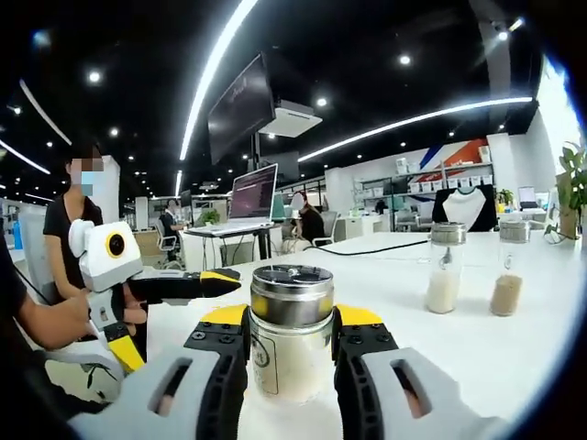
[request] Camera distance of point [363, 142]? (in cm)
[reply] 492.5 cm
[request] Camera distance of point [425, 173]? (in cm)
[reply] 407.6 cm
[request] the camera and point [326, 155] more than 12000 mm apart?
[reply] No
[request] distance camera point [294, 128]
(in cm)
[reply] 331.5 cm
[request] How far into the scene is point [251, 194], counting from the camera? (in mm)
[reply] 847 mm
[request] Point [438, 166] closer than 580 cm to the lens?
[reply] Yes
